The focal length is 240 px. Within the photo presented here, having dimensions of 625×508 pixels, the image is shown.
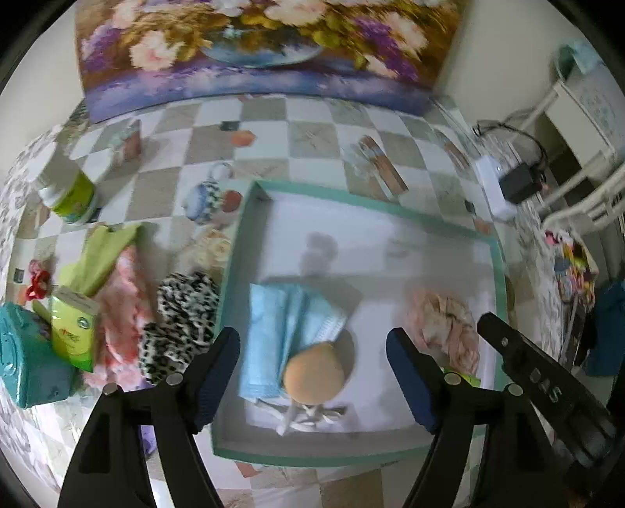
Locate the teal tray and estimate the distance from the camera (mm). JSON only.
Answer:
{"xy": [350, 198], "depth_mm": 220}

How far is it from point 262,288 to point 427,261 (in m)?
0.17

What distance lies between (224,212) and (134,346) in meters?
0.15

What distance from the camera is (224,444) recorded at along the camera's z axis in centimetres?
14.8

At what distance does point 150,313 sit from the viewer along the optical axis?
0.559 ft

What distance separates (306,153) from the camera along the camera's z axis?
25.4 centimetres

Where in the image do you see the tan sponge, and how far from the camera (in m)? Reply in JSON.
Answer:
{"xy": [313, 376], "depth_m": 0.163}

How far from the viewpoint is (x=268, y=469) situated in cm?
15.4

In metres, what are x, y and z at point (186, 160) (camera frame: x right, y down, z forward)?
(-0.143, -0.125, 0.230)

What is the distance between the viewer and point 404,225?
0.24 metres

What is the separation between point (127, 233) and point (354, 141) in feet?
0.92

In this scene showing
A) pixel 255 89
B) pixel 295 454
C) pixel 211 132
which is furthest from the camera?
pixel 255 89

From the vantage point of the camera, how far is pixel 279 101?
0.28 meters

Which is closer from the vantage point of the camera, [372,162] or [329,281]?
[329,281]

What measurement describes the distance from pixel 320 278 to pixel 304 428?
0.439 ft

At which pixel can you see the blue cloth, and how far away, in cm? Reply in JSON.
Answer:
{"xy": [270, 336], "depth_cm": 16.7}

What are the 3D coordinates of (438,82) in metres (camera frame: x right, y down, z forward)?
(0.263, -0.385, 0.332)

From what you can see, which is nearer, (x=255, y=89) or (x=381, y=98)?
(x=255, y=89)

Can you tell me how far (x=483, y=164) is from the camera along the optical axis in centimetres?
31.1

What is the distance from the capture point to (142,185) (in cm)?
21.2
